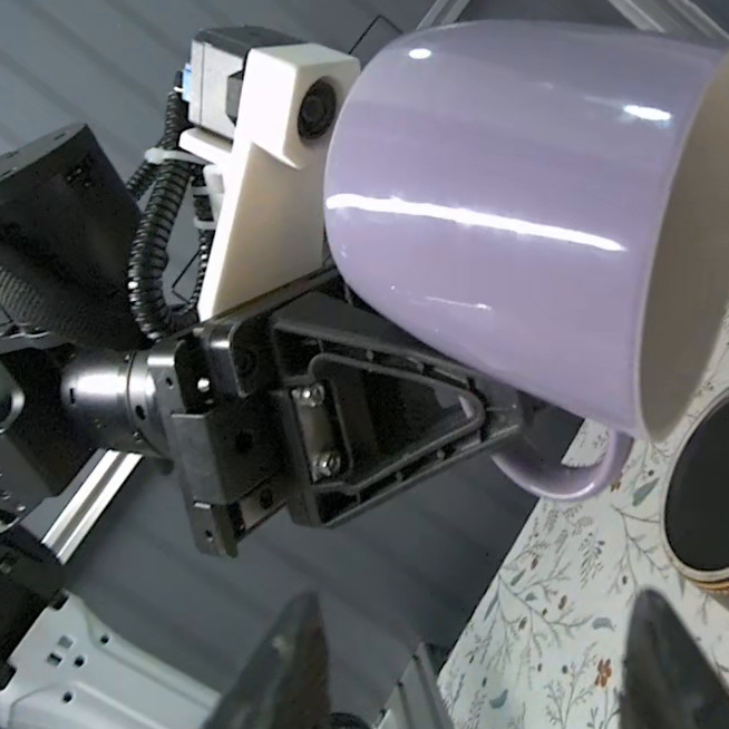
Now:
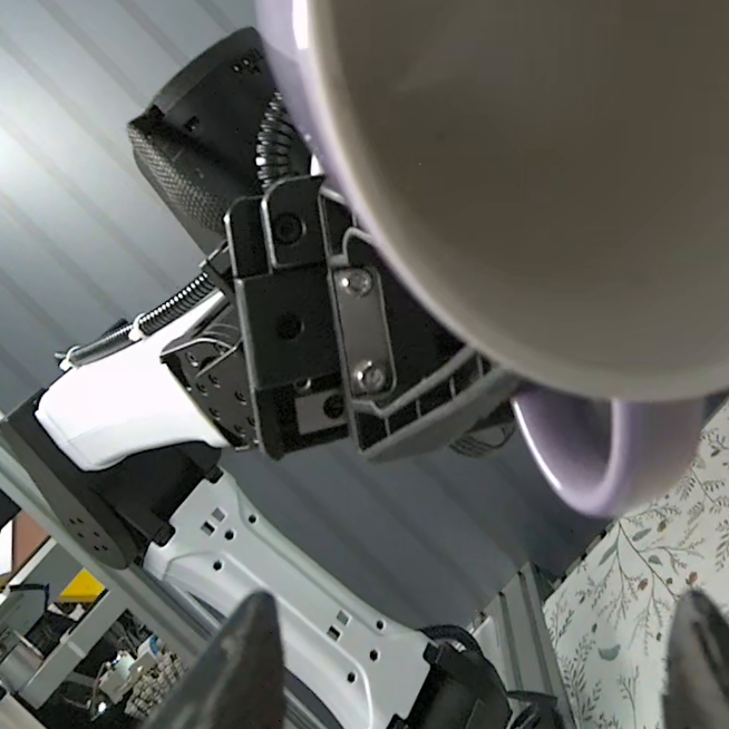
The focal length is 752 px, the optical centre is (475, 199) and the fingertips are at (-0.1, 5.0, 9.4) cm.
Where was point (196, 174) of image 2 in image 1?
[14, 268]
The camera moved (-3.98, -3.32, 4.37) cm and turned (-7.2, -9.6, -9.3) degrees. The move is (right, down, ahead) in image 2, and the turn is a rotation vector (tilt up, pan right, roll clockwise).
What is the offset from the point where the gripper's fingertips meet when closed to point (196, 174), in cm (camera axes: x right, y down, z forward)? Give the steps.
Match in image 1: (14, 268)
Lens distortion: small, but non-square pixels can throw off triangulation
Depth ≈ 25.7 cm
Right of the camera = (x - centre x) × depth / focal length = (196 - 475) × 25.7 / 752 = -9.5 cm
Down from the camera = (y - centre y) × depth / focal length = (174 - 199) × 25.7 / 752 = -0.9 cm
Offset = (right, down, depth) - fingertips = (-9.5, -0.9, 25.7) - (-0.1, 5.0, 9.4) = (-9.4, -5.9, 16.3) cm
Between the fingers? no
